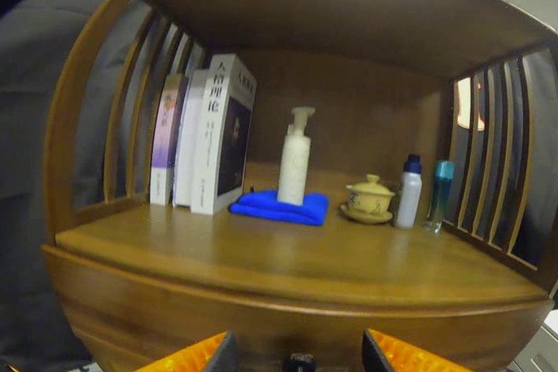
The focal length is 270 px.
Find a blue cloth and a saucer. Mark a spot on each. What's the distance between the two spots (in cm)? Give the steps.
Blue cloth: at (256, 205), depth ≈ 38.3 cm
Saucer: at (372, 219), depth ≈ 40.8 cm
Gap in the image plane ≈ 17.9 cm
Depth gap = 40.8 - 38.3 = 2.5 cm
Total distance = sqrt(gap in the image plane^2 + depth gap^2) = sqrt(17.9^2 + 2.5^2) = 18.1 cm
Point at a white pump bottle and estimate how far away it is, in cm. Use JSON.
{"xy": [296, 142], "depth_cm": 39.6}
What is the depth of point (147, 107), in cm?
31.1
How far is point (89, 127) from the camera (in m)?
0.601
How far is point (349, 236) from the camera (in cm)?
34.1
